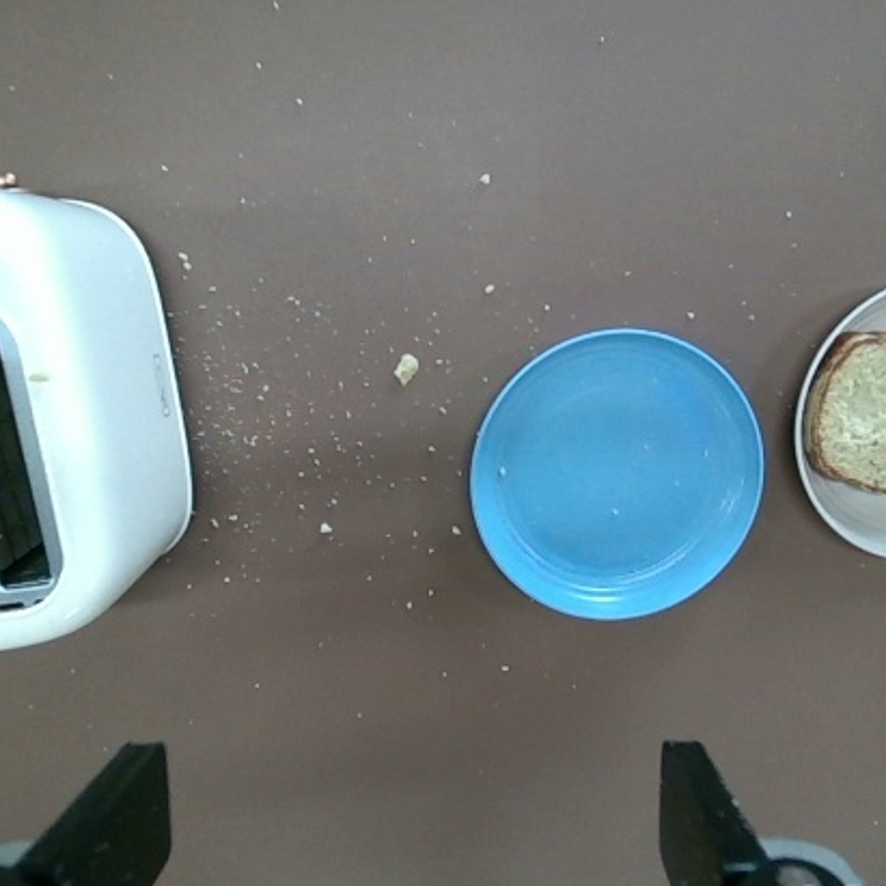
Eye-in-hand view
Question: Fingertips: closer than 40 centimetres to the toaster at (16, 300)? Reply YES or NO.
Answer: YES.

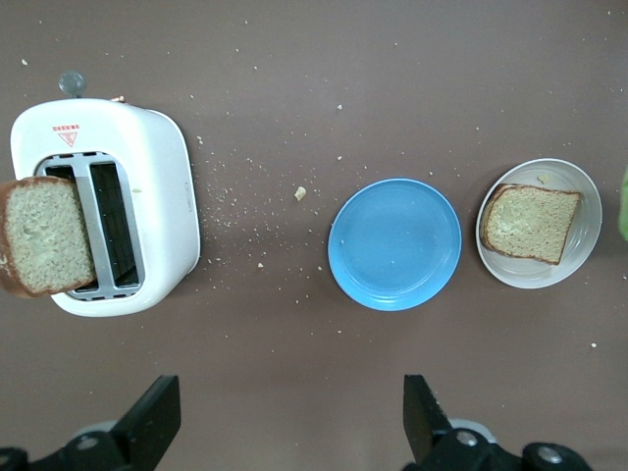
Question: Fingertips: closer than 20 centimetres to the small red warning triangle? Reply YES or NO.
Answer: NO.

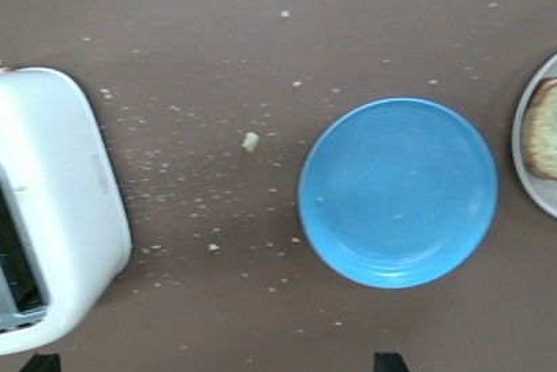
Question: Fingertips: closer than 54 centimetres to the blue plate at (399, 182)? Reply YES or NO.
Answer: YES.

